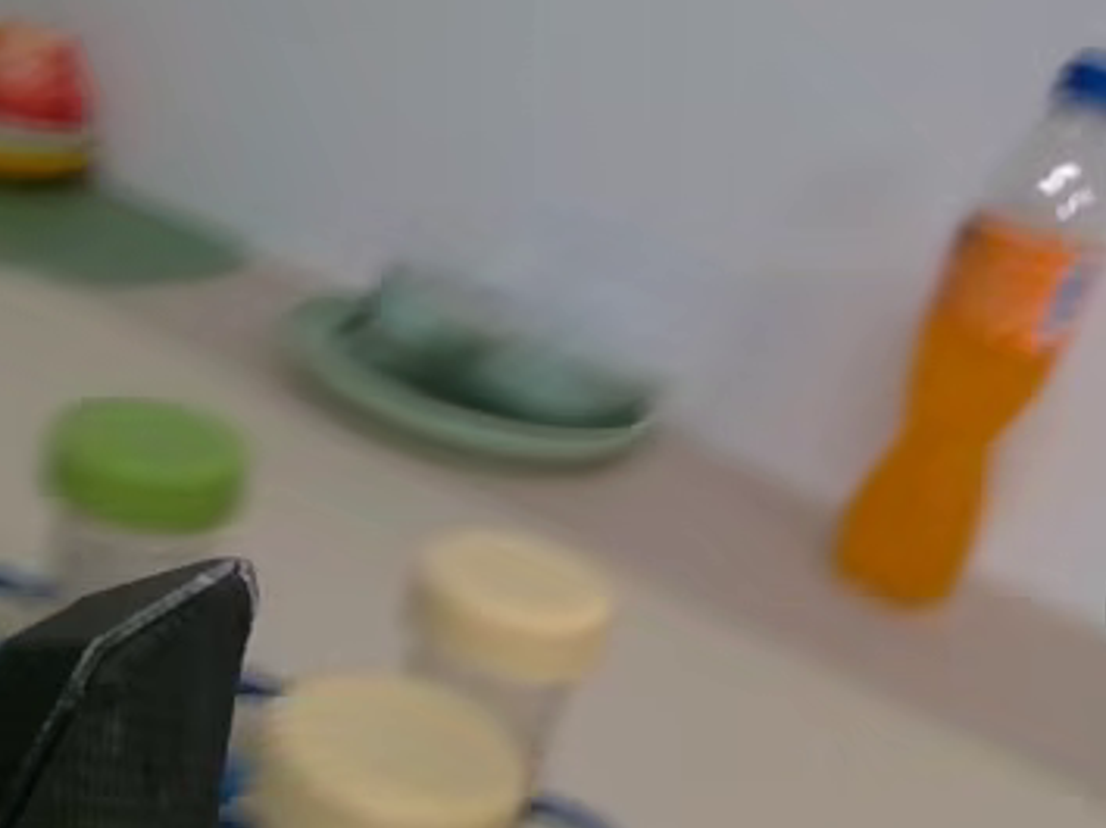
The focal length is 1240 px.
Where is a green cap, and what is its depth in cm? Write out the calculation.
Location: (148, 467)
Edges: (49, 454), (244, 476)
Size in the image = √((244 − 49)² + (476 − 454)²) = 196 px
Real size ≈ 3.2 cm
Distance = focal length × real size / size in the image = 1240 × 3.2 / 196 = 20.2 cm
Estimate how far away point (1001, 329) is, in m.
0.521
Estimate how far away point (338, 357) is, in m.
0.614
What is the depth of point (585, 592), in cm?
21.2
